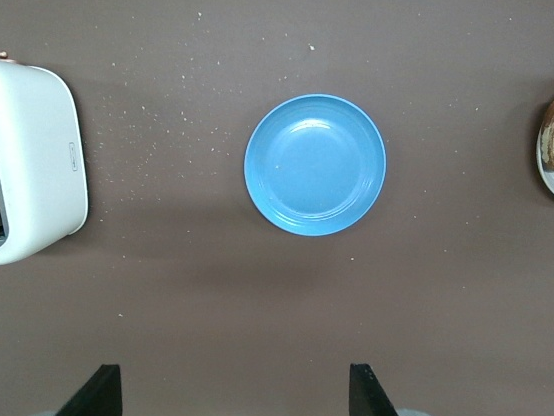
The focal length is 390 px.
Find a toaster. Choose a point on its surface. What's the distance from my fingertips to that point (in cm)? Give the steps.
Where the fingertips would meet: at (237, 372), depth ≈ 16.4 cm
Toaster: at (8, 119), depth ≈ 39.0 cm
Ahead = object depth − fingertip depth = 39.0 − 16.4 = 22.6 cm
Right of the fingertips ≈ -24.7 cm
Down from the fingertips ≈ -17.1 cm
Straight-line distance = √(ahead² + right² + down²) = √(22.6² + (-24.7)² + (-17.1)²) = 37.6 cm
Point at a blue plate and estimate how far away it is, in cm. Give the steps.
Position in the image: (314, 157)
Opposite edges: (264, 215), (365, 114)
Size in pixels = √((365 − 264)² + (215 − 114)²) = 143 px
Real size ≈ 19.7 cm
Depth = focal length × real size / size in pixels = 390 × 19.7 / 143 = 53.7 cm
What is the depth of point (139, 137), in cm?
54.9
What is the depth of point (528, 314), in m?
0.639
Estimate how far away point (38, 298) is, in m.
0.611
